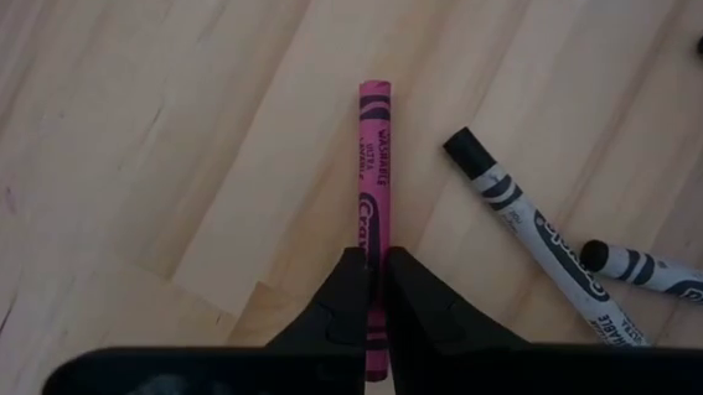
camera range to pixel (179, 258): 10.8 centimetres.
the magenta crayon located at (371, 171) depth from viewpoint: 10.0 centimetres.
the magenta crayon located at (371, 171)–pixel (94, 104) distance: 8.0 centimetres.
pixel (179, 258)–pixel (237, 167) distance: 2.9 centimetres.
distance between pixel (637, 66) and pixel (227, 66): 10.9 centimetres.
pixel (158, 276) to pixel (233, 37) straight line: 6.9 centimetres.
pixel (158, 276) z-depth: 10.8 centimetres.
